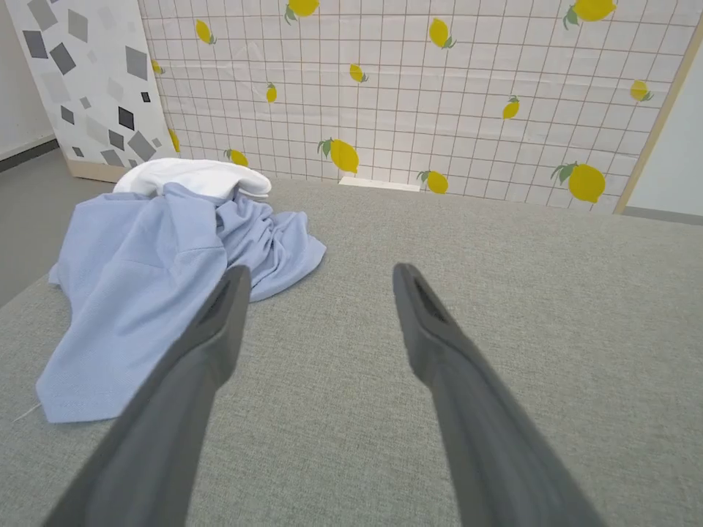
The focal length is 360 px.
[INFO] 3D distance between the point at (448, 434) and the point at (306, 329): 20.5 centimetres
[INFO] nearer item, the point at (448, 434) vs the point at (646, 418): the point at (448, 434)
[INFO] estimated 3D distance, the point at (31, 320) to the point at (145, 394): 32.8 centimetres
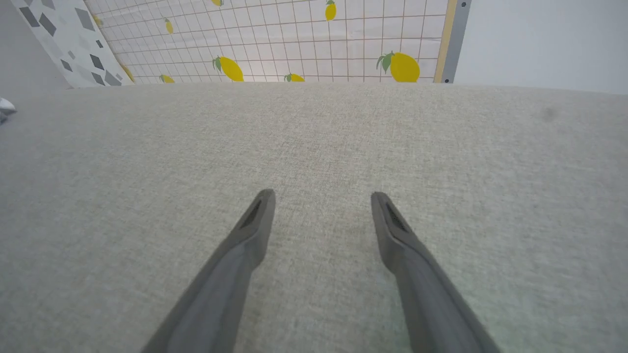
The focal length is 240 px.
[INFO] 3D distance between the point at (311, 228) and the point at (423, 42): 69.0 centimetres
[INFO] nearer item, the point at (297, 320) vs the point at (311, 228): the point at (297, 320)
[INFO] estimated 3D distance, the point at (336, 186) to the point at (547, 230): 9.9 centimetres
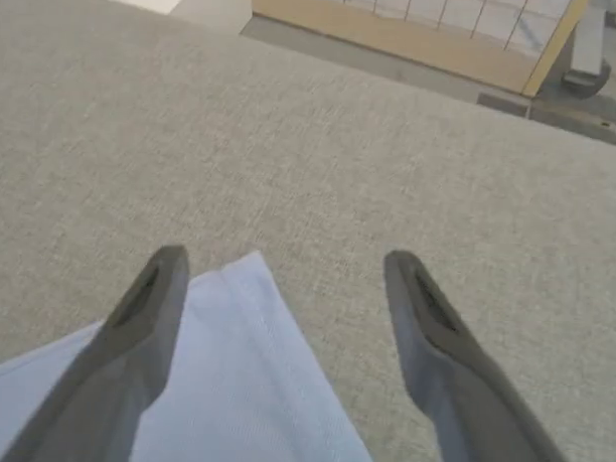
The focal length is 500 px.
[INFO] 3D distance between the point at (493, 205) and the point at (527, 434): 16.8 centimetres
[INFO] nearer item, the point at (599, 423) vs the point at (493, 205): the point at (599, 423)
[INFO] estimated 3D distance, the point at (604, 282) to the point at (60, 183): 23.1 centimetres
